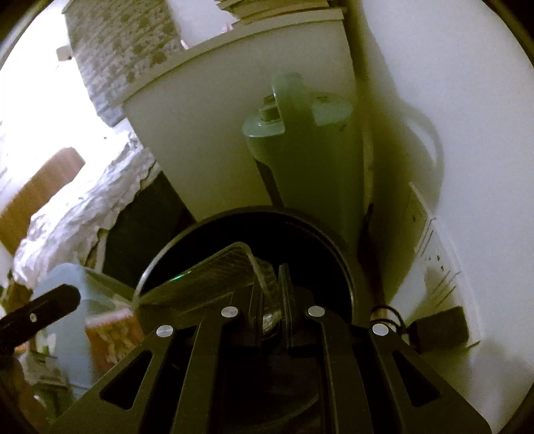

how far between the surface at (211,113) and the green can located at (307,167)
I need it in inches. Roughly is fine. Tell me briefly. Just about 11 inches.
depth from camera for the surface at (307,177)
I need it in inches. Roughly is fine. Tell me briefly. Estimated at 11 inches.
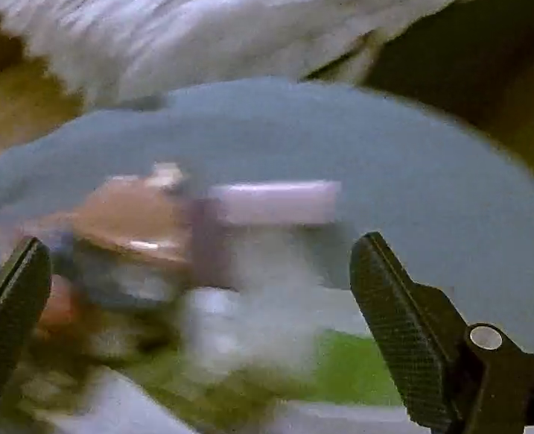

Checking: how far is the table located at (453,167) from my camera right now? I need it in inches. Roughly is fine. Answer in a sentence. The table located at (453,167) sits about 12 inches away.
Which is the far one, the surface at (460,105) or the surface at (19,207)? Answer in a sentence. The surface at (460,105) is deeper.
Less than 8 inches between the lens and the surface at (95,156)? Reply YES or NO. NO
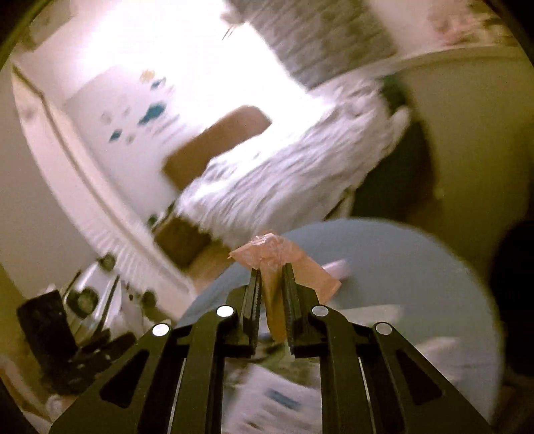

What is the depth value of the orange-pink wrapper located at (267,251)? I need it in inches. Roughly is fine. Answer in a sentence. The orange-pink wrapper located at (267,251) sits about 6 inches away.
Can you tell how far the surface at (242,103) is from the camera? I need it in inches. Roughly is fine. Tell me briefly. Estimated at 101 inches.
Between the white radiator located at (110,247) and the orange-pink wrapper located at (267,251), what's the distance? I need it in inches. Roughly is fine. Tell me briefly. Just about 44 inches.
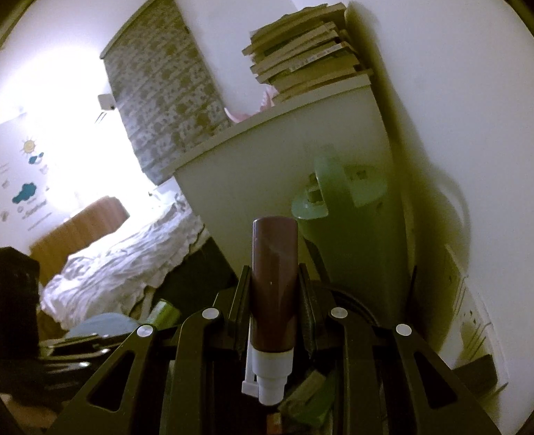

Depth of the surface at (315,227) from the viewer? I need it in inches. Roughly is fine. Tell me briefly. About 12 inches from the camera.
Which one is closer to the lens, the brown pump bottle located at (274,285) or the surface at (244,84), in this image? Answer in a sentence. The nearer one is the brown pump bottle located at (274,285).
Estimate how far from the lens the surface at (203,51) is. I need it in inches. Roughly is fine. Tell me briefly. Around 55 inches.
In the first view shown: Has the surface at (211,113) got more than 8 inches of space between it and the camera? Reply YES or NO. YES
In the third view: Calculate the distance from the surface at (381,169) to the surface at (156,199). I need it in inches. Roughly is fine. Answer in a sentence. They're about 92 inches apart.
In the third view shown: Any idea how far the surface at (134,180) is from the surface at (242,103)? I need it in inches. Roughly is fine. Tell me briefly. Roughly 70 inches in a straight line.
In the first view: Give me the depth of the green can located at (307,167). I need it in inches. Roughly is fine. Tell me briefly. About 11 inches from the camera.
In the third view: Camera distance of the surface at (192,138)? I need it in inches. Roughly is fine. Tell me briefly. About 89 inches from the camera.
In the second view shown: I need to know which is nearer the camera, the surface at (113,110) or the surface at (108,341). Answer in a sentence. Pretty sure it's the surface at (108,341).
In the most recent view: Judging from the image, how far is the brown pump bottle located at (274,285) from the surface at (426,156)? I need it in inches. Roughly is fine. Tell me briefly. 14 inches
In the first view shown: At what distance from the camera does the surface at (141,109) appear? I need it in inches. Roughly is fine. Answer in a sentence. I'd say 16 inches.
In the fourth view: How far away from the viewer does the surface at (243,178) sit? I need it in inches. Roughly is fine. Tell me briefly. Depth: 21 inches.
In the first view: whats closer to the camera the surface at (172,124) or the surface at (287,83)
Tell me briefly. The surface at (287,83), it seems.
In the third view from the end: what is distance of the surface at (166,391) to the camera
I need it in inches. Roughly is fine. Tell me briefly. 8 inches.
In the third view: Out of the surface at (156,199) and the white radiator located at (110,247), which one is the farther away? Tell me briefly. the surface at (156,199)
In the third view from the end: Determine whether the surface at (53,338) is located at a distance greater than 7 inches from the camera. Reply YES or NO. YES
